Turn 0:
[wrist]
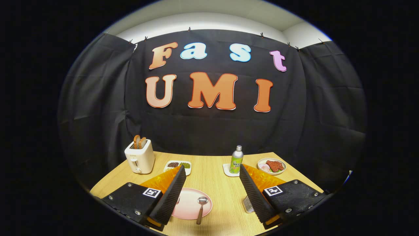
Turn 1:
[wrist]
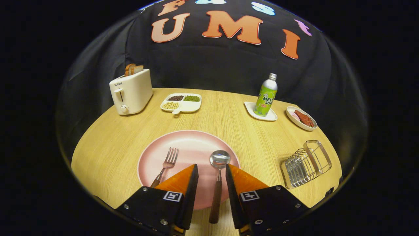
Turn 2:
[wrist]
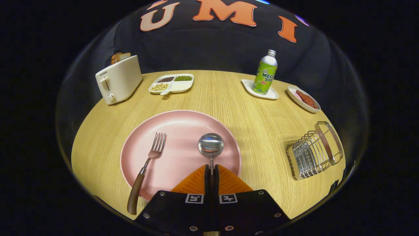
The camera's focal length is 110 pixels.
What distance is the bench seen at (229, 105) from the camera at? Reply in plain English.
From the lens, the bench seen at (229, 105) is about 29.3 centimetres away.
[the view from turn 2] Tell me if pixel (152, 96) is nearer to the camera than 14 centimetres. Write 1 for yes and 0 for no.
0
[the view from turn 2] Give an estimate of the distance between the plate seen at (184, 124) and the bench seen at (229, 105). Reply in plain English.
The distance of the plate seen at (184, 124) from the bench seen at (229, 105) is about 14.4 centimetres.
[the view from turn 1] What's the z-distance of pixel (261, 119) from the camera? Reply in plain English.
Pixel (261, 119) is at a depth of 38.3 centimetres.
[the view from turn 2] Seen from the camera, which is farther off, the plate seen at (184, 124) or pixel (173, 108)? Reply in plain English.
Given the plate seen at (184, 124) and pixel (173, 108), the farther one from the lens is pixel (173, 108).
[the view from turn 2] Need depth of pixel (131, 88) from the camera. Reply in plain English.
The camera sees pixel (131, 88) at a depth of 29.1 centimetres.
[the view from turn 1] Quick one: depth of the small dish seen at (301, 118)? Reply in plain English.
The camera is separated from the small dish seen at (301, 118) by 38.7 centimetres.
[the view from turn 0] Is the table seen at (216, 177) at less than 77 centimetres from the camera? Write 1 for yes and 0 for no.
1
